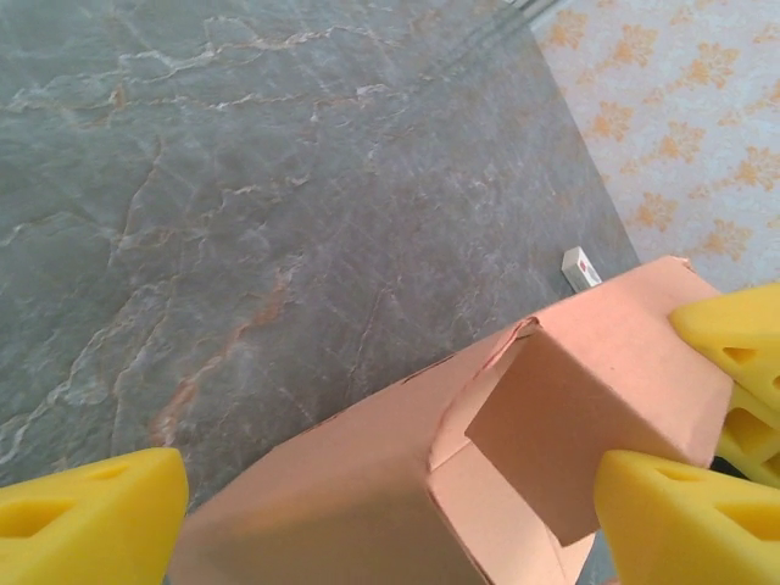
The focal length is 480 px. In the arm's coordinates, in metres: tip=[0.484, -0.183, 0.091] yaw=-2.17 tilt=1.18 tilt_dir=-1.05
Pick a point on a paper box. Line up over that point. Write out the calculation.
Paper box: at (578, 362)
Spot straight below the gripper: (211, 503)
Gap right in the picture ≈ 0.013 m
Gap up in the picture ≈ 0.016 m
Picture right, in the arm's axes = (cos(yaw), sin(yaw)) = (cos(-2.17), sin(-2.17)) = (-0.564, -0.826)
Picture up, in the arm's axes = (-sin(yaw), cos(yaw)) = (0.826, -0.564)
Move = gap right × picture right + gap up × picture up = 0.013 × (-0.564, -0.826) + 0.016 × (0.826, -0.564) = (0.006, -0.020) m
New position = tip + move = (0.484, -0.183) + (0.006, -0.020) = (0.490, -0.203) m
Length of the move = √(0.006² + (-0.020)²) = 0.021 m
Lined up to begin with (within 0.02 m)? 0.021 ≥ 0.02, so no
